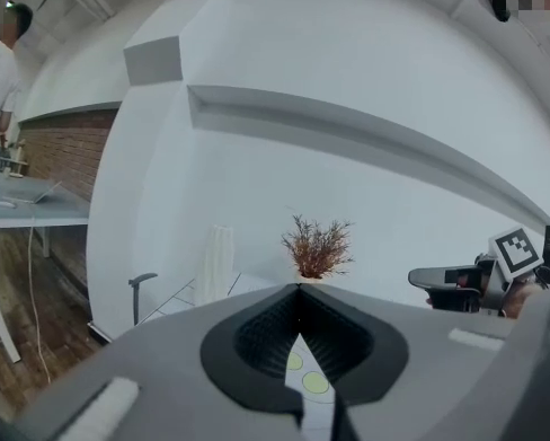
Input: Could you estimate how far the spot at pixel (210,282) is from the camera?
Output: Depth: 32.7 centimetres.
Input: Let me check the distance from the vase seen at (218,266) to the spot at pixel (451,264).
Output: They're about 116.7 centimetres apart.
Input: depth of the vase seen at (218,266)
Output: Roughly 32.9 centimetres from the viewpoint.
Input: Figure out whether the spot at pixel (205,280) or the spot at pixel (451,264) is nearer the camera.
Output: The spot at pixel (205,280), I think.
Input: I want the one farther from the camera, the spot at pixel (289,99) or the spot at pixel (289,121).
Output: The spot at pixel (289,121), it's more distant.
